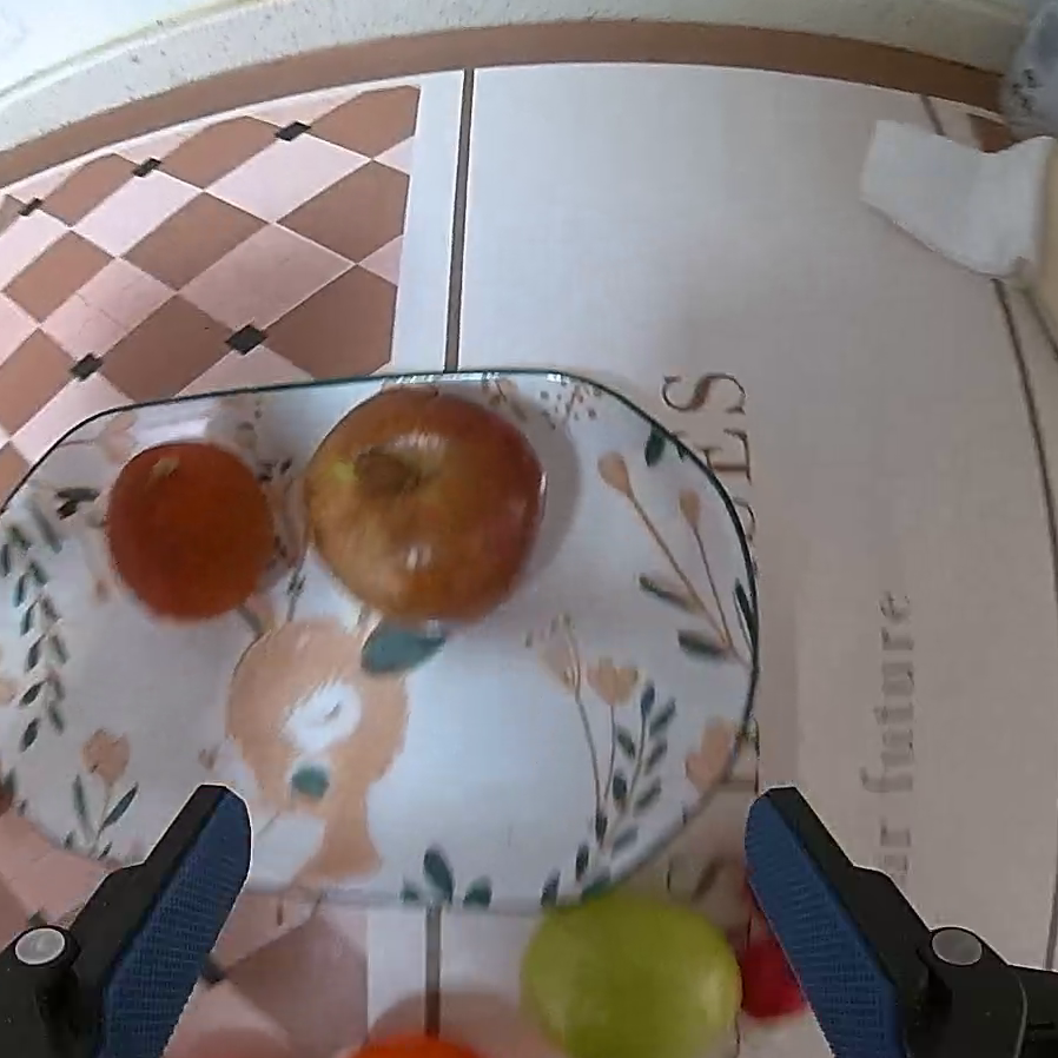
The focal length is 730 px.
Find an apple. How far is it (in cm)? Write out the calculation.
Pixel: (427, 504)
Edge pixels: (320, 444), (524, 566)
Apparent size = sqrt((524 - 320)^2 + (566 - 444)^2) = 238 px
Real size: about 6.1 cm
Distance = focal length * real size / apparent size = 730 * 6.1 / 238 = 18.7 cm
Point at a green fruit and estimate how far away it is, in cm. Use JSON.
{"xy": [630, 985], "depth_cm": 16.2}
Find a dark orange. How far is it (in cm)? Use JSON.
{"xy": [191, 531], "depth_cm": 19.3}
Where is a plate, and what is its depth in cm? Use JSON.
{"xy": [501, 744], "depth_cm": 21.5}
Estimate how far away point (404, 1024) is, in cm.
21.2
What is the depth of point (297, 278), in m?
0.264
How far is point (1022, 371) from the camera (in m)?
0.220
